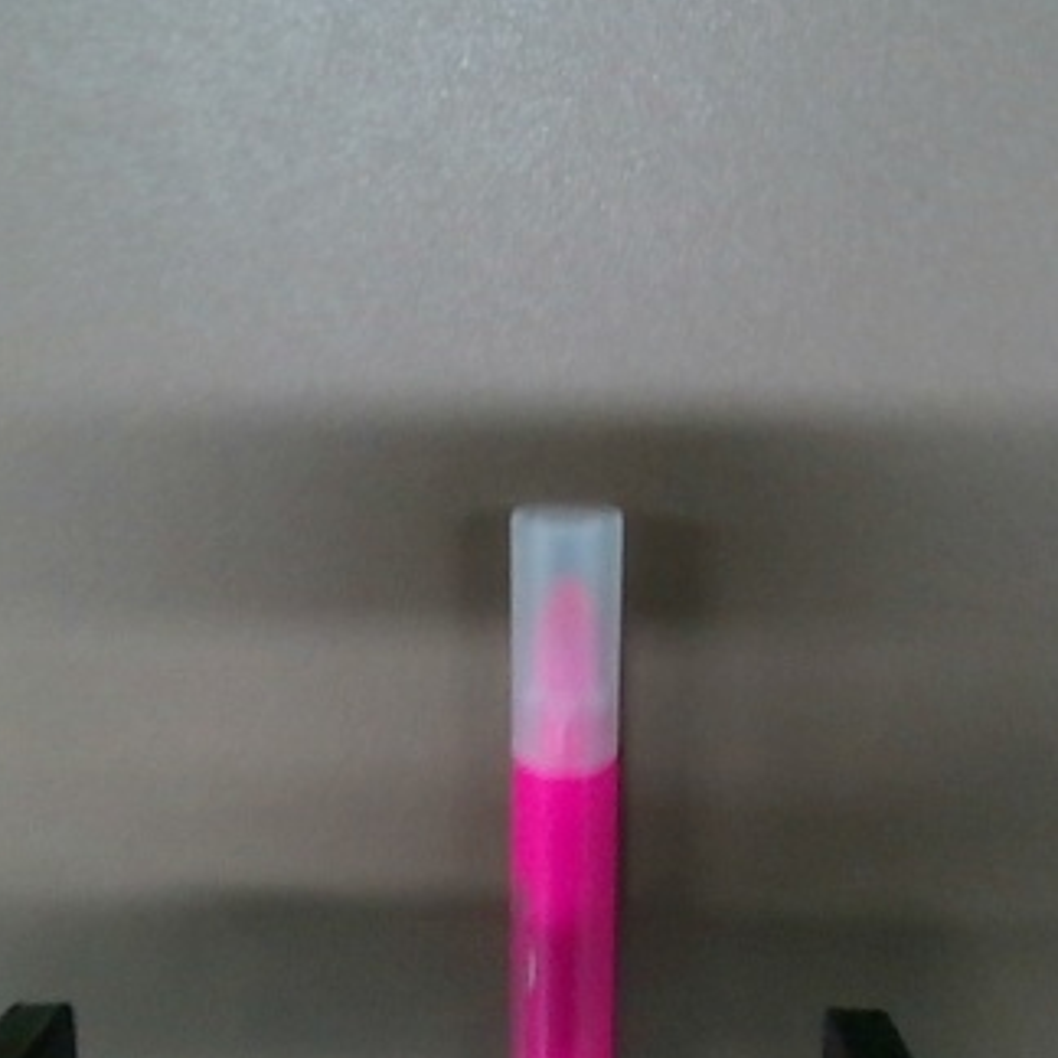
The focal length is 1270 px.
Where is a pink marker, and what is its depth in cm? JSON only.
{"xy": [566, 1020], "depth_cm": 18.6}
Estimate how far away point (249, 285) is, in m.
0.170
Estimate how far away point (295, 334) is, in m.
0.171
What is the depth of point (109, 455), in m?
0.175
